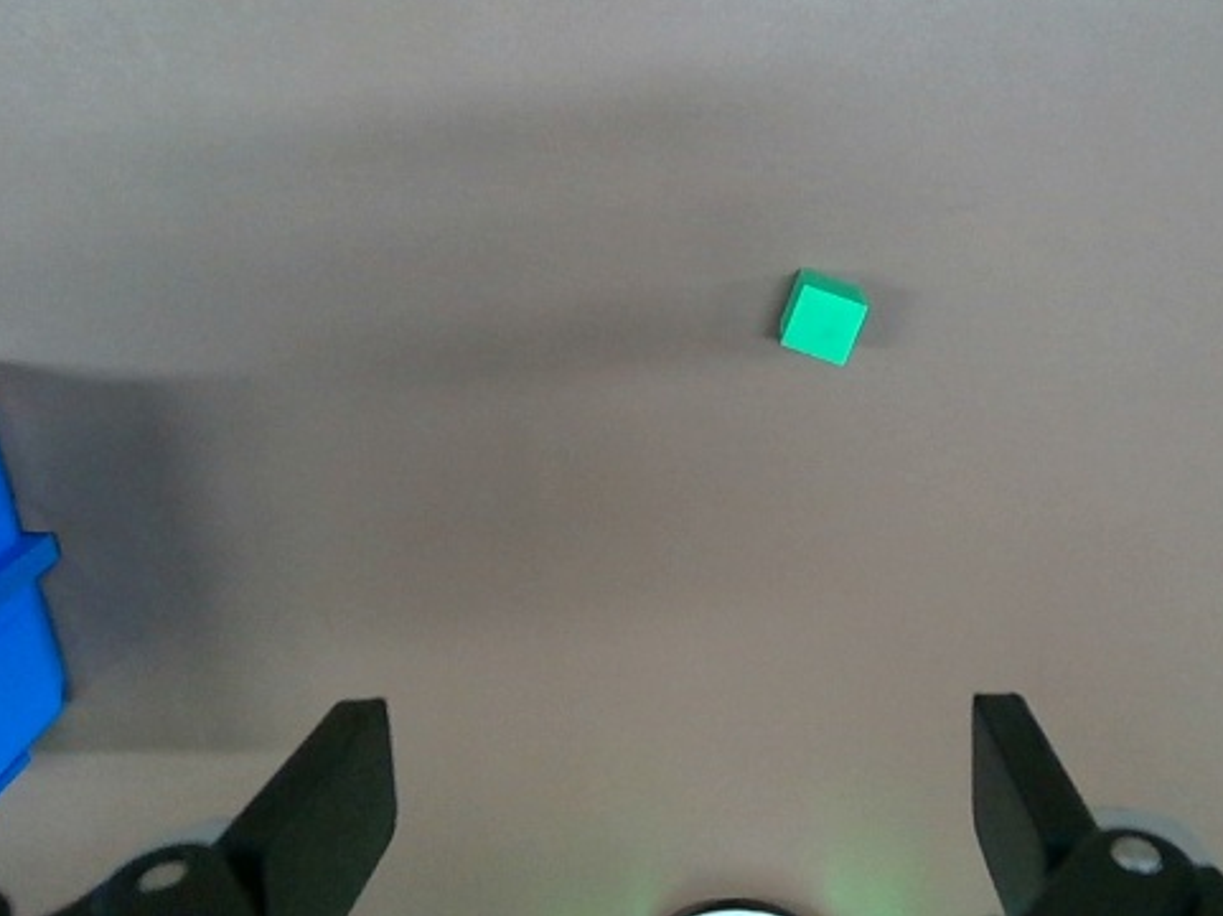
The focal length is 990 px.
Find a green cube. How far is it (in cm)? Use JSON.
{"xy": [825, 316], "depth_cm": 51.1}
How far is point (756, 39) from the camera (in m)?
0.50
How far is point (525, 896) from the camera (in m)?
0.69
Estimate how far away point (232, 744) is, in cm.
65.3
